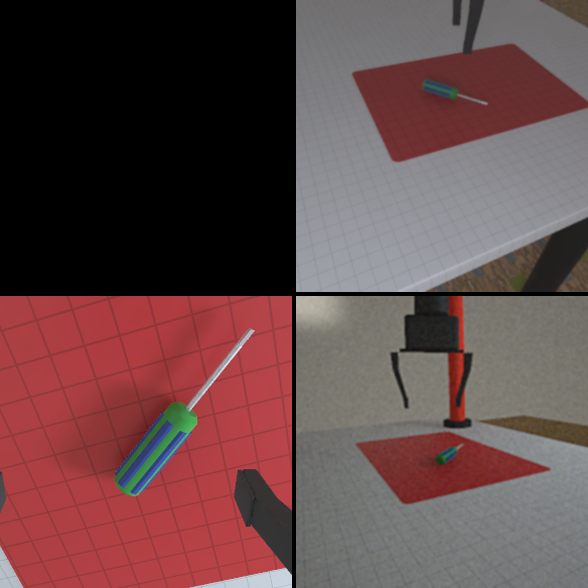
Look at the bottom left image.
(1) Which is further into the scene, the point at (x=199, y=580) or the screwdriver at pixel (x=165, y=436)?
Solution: The point at (x=199, y=580)
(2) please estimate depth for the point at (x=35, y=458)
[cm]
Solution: 27.1 cm
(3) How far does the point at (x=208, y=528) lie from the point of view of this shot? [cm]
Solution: 30.3 cm
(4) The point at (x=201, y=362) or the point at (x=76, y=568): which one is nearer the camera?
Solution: The point at (x=201, y=362)
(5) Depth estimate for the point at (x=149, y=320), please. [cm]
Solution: 23.2 cm
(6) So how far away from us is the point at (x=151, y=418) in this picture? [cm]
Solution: 26.0 cm
